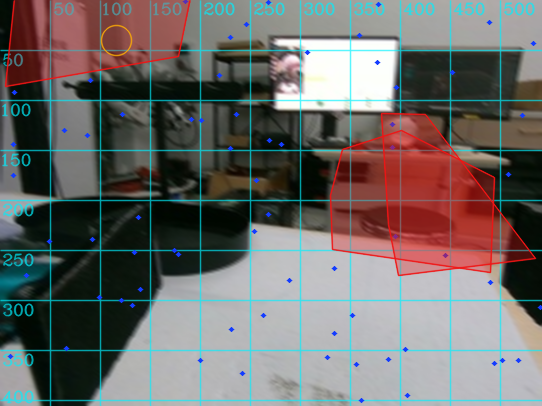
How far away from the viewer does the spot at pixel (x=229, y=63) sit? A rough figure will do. 11 feet.
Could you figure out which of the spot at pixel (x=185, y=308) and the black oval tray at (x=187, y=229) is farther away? The black oval tray at (x=187, y=229).
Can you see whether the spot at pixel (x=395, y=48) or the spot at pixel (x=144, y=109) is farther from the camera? The spot at pixel (x=144, y=109).
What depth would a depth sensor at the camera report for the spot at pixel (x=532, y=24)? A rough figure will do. 8 feet.
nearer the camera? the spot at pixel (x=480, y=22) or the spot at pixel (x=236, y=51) The spot at pixel (x=480, y=22).
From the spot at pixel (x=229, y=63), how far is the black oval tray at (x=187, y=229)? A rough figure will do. 10 feet.
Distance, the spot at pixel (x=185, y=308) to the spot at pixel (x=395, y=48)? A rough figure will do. 6 feet.
